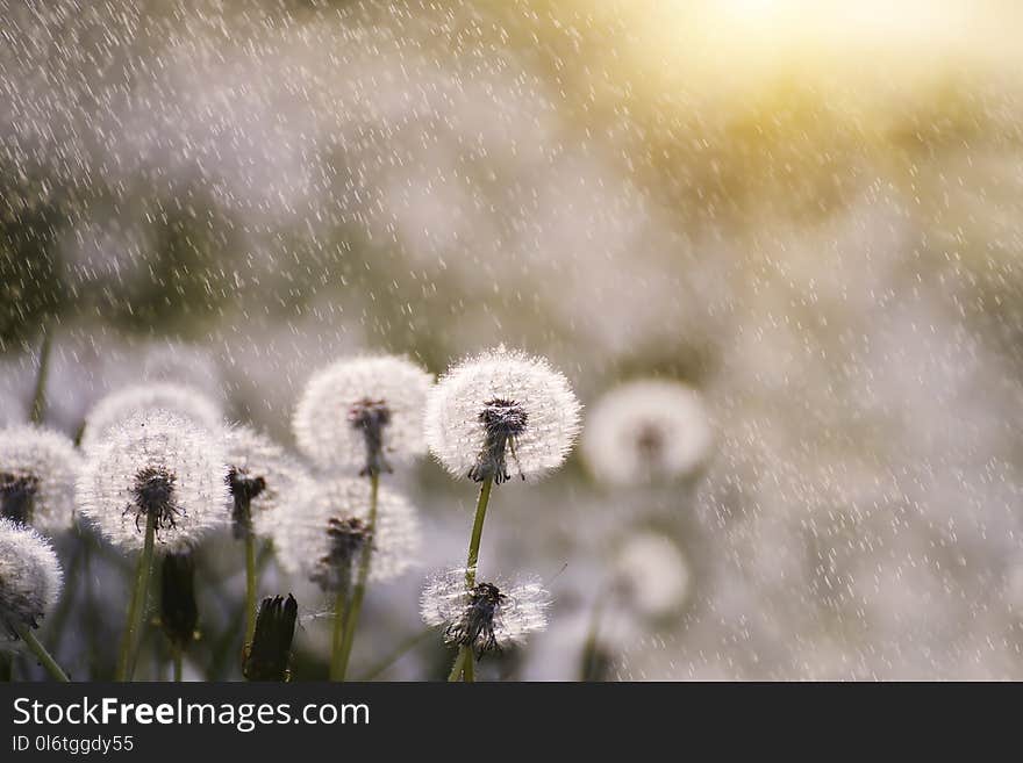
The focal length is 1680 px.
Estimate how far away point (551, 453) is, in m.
0.52
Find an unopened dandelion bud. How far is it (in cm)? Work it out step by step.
Pixel: (178, 599)
Opposite edges: (177, 554), (180, 648)
Span in the image = √((180 - 177)² + (648 - 554)²) = 94 px
Physical span ≈ 2.7 cm
Depth = focal length × physical span / span in the image = 1680 × 2.7 / 94 = 48.3 cm
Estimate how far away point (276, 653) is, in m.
0.43
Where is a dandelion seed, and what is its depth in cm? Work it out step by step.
Pixel: (501, 417)
Opposite edges: (426, 424), (579, 410)
Span in the image = √((579 - 426)² + (424 - 410)²) = 154 px
Physical span ≈ 4.9 cm
Depth = focal length × physical span / span in the image = 1680 × 4.9 / 154 = 53.5 cm
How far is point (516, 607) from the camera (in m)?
0.47
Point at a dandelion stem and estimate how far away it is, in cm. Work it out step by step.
Pixel: (359, 582)
Opposite edges: (341, 679), (378, 473)
Span in the image = √((378 - 341)² + (679 - 473)²) = 209 px
Physical span ≈ 5.8 cm
Depth = focal length × physical span / span in the image = 1680 × 5.8 / 209 = 46.6 cm
